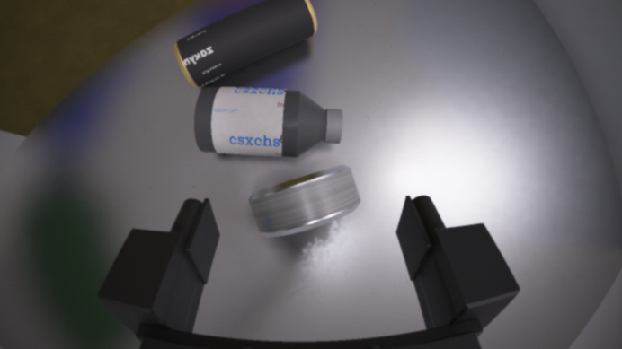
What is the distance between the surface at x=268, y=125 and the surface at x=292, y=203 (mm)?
Roughly 66 millimetres.

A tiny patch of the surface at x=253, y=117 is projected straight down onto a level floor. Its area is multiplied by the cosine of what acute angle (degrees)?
Roughly 8 degrees.

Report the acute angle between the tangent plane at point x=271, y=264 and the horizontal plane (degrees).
Roughly 0 degrees.

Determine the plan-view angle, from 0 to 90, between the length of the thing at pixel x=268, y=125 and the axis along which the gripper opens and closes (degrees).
Roughly 4 degrees.

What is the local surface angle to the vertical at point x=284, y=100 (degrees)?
Roughly 66 degrees.

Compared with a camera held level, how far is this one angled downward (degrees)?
Roughly 86 degrees.

